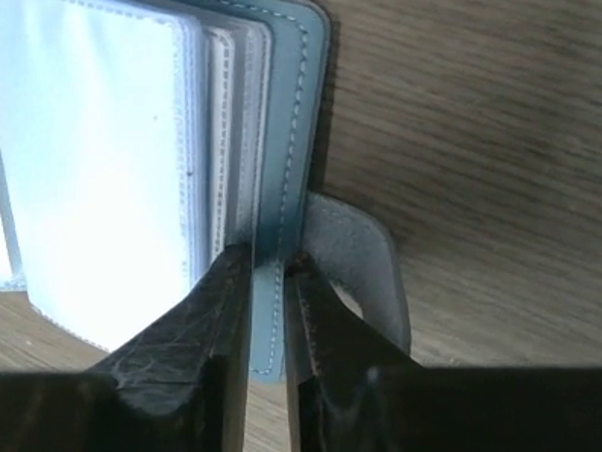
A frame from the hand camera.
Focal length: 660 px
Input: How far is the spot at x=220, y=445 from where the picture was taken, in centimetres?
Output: Around 9.2 centimetres.
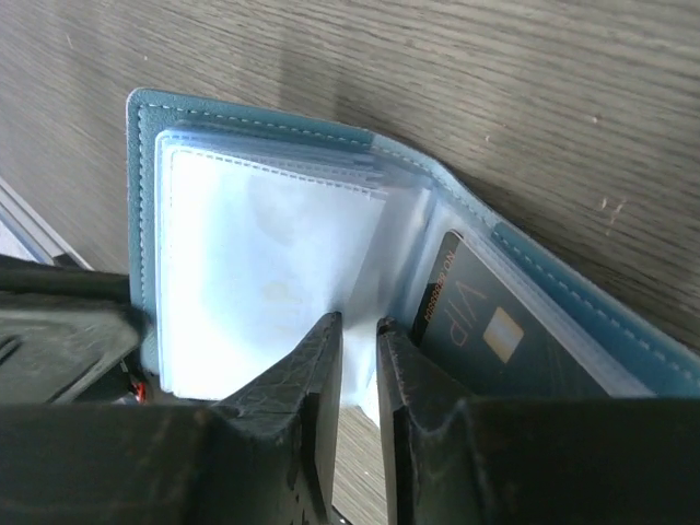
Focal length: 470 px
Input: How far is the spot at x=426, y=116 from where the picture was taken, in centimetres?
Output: Around 11.6 centimetres.
